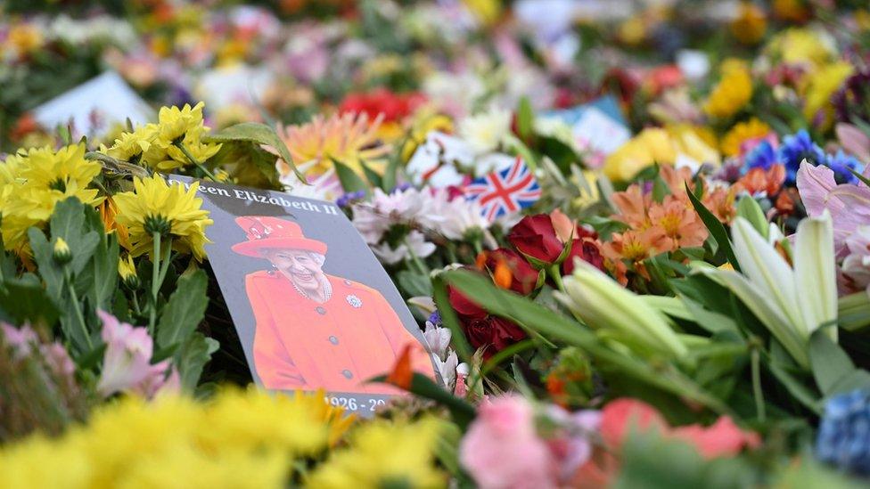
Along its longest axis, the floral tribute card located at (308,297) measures 22.5cm.
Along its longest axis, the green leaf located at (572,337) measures 19.8cm.
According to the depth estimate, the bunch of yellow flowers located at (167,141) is 106.0cm from the camera.
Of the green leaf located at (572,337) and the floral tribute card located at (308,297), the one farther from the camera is the floral tribute card.
